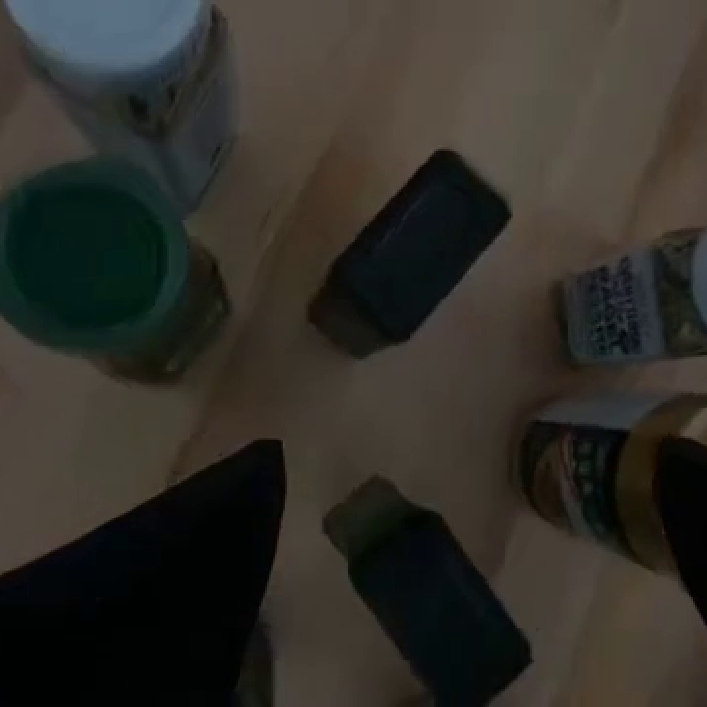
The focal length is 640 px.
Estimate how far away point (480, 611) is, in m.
0.184
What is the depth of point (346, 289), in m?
0.183
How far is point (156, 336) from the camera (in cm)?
15.1
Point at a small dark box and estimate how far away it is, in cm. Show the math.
Location: (407, 258)
Edge pixels: (367, 224), (447, 294)
Apparent size = sqrt((447 - 367)**2 + (294 - 224)**2) = 106 px
Actual size ~ 3.1 cm
Depth = focal length * actual size / apparent size = 640 * 3.1 / 106 = 18.7 cm
